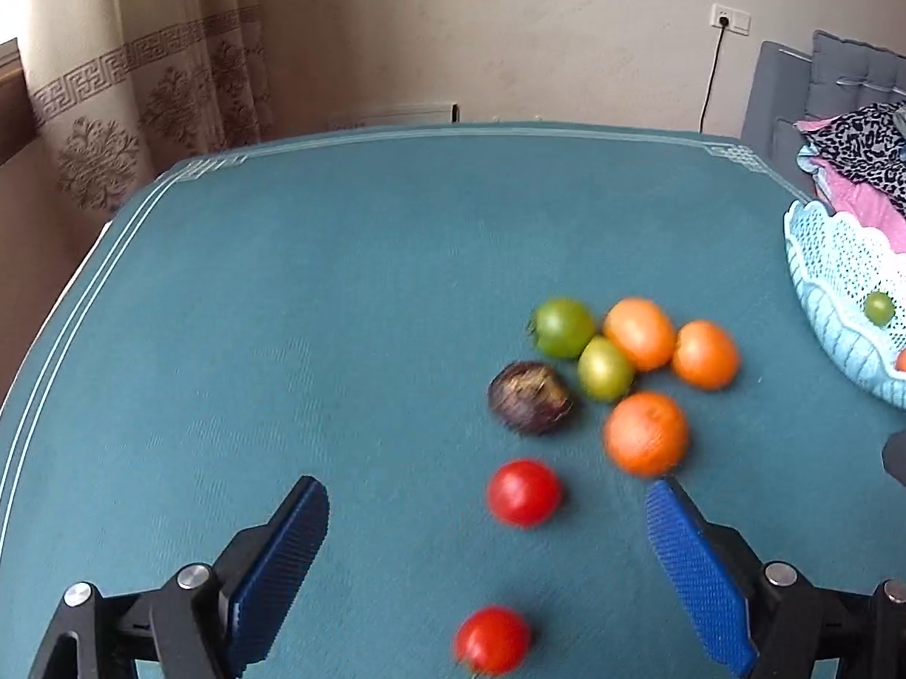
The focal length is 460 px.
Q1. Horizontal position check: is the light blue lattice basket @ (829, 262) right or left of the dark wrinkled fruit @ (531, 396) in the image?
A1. right

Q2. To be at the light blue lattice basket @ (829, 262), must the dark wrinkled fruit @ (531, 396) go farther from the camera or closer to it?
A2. farther

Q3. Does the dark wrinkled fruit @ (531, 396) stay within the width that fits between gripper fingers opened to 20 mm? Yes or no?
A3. no

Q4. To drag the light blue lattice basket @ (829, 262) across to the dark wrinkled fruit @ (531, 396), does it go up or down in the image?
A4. down

